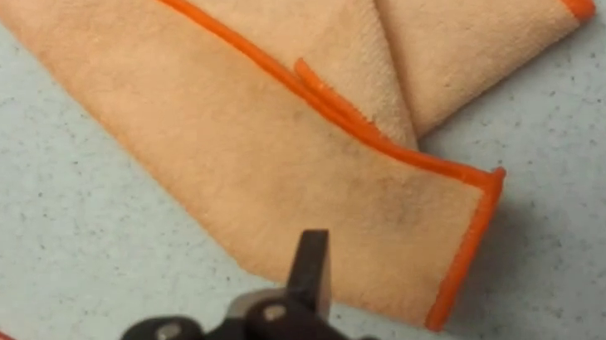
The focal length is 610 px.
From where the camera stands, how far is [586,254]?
0.756 feet

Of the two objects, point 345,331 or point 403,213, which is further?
point 345,331

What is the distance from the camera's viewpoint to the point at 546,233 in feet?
0.770

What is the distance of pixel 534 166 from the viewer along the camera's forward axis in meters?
0.230

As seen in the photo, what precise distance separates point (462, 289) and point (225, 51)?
0.473ft

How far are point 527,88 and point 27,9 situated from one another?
22.5cm

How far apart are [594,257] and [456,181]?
63 mm

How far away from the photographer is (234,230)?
0.287 m

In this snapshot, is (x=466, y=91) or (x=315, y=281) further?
(x=466, y=91)

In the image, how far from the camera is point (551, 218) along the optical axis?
0.762 feet

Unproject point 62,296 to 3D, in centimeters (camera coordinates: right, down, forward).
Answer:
(-12.6, 6.7, 33.9)

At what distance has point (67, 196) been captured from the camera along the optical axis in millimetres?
322

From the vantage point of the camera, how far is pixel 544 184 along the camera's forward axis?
0.755 ft

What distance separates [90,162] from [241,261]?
90 mm

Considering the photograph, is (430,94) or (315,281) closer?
(315,281)

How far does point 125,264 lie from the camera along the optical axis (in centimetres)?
31.8

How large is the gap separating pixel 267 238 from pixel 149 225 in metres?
0.063

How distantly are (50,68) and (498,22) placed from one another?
0.679 ft

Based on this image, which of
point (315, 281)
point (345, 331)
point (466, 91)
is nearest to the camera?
point (315, 281)

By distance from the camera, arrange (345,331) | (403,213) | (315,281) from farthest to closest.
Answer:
(345,331)
(403,213)
(315,281)

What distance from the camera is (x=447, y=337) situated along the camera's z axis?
262 mm

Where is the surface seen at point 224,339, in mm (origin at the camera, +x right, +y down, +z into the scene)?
(-15, 32, 118)

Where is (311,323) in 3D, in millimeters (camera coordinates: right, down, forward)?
(2, 28, 112)
